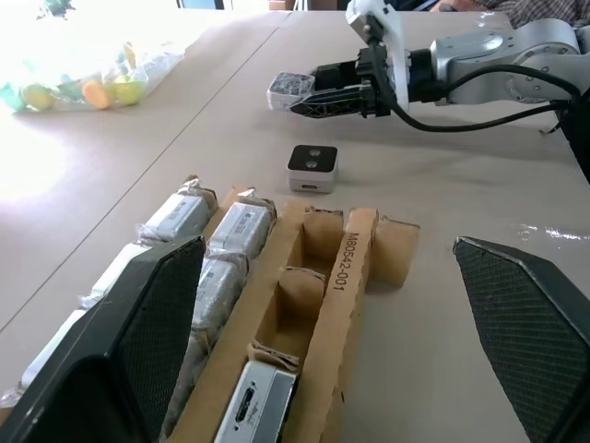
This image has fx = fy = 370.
Tell me how far into the scene the tray at (343,305) sits, measured from the camera.
[1] 3.5 inches
[2] 7.3 inches
[2] 7.3 inches
Which one's nearer, pixel (530,373) or pixel (95,41)?
[1] pixel (530,373)
[2] pixel (95,41)
[1] pixel (530,373)
How much further from the camera does pixel (109,88) appear to be than pixel (456,247)?
[1] 6.9 inches
[2] 12.4 inches
[3] 40.3 inches
[4] 22.4 inches
[2] 12.4 inches
What's the distance from my viewpoint to pixel (370,382)?
[1] 5.0 inches
[2] 7.4 inches
[3] 16.7 inches
[4] 11.1 inches
[2] 7.4 inches
In the actual world, pixel (454,156) is how far from the tray at (343,305)?
[1] 4.1 inches
[2] 17.7 inches
[3] 8.5 inches
[3] 8.5 inches
What's the z-distance of pixel (454,156) from the camera?
[1] 13.1 inches
[2] 8.2 inches
[1] 13.1 inches
If I'm looking through this camera, how far away is pixel (5,90)?
[1] 31.5 inches
[2] 112.7 inches
[3] 16.6 inches
[4] 59.6 inches
[3] 16.6 inches
Pixel (456,247) from pixel (370,382), distance?
[1] 4.5 inches
[2] 8.2 inches
[3] 1.4 inches
[4] 2.5 inches
[1] 4.5 inches
